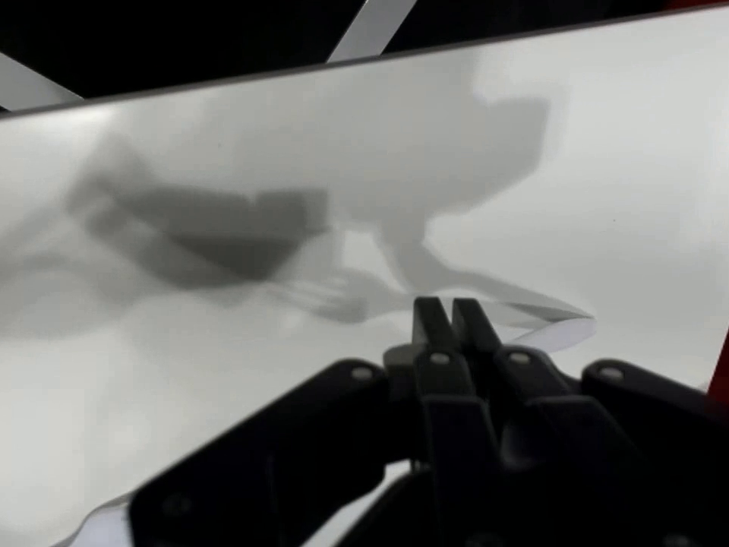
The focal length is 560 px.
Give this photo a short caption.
Black gripper over a white surface
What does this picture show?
A black robotic gripper with its fingers close together is seen over a shiny white surface marked by soft grey shadows, with a dark area beyond the far edge.
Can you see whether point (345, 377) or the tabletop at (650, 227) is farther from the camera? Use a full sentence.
Checking point (345, 377) against the tabletop at (650, 227), the farther from the camera turns out to be the tabletop at (650, 227).
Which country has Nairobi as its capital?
Nairobi is the capital of Kenya.
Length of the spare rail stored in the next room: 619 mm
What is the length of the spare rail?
619 mm
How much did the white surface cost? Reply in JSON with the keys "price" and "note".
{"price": null, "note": "The photo can't show what the surface cost."}
